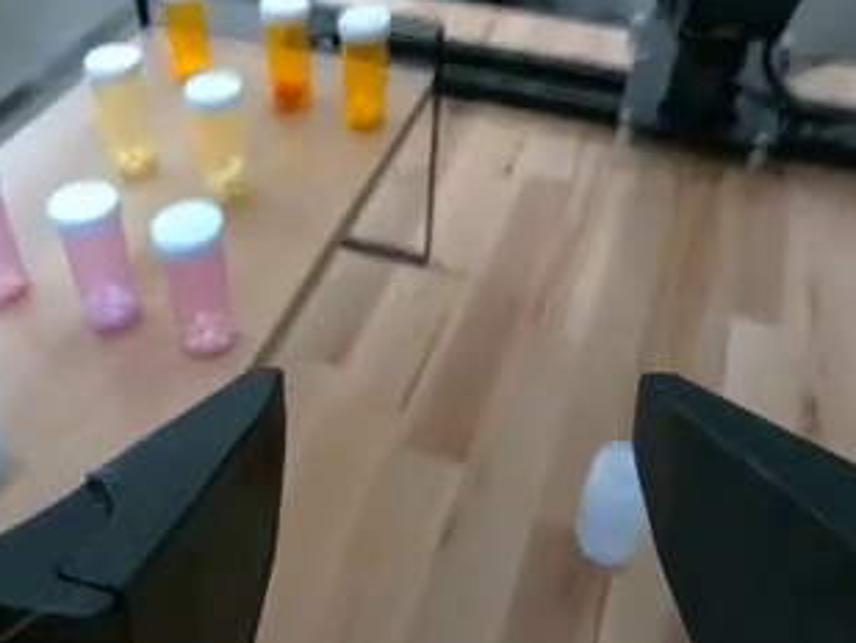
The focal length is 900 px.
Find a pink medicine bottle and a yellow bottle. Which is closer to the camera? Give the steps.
Pink medicine bottle: pixel (87, 200), depth ≈ 34.3 cm
Yellow bottle: pixel (117, 59), depth ≈ 43.2 cm
Depths: 34.3 < 43.2
Closer: pink medicine bottle
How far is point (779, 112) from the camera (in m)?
0.723
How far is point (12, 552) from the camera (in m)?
0.063
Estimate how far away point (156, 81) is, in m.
0.535
